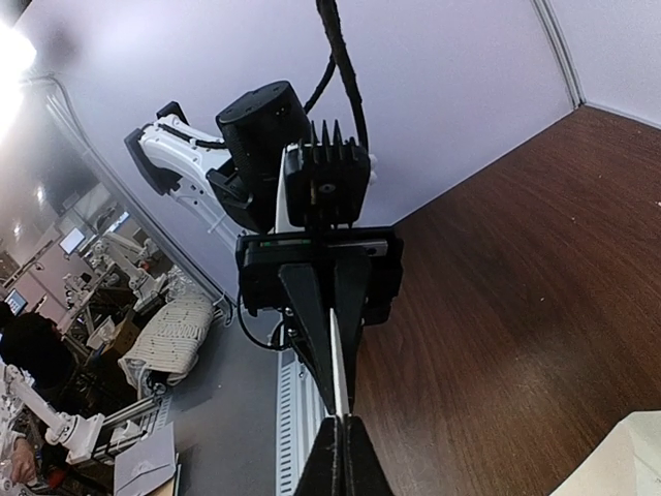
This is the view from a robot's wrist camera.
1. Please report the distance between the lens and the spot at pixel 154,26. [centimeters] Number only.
52.6
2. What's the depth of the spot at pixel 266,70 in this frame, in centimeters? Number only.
60.4
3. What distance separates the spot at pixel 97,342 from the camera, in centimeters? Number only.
258.3
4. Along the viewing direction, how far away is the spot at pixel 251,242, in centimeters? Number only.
19.6
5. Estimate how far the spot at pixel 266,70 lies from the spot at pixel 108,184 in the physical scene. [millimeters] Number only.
425
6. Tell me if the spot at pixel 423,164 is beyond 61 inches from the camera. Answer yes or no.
No.
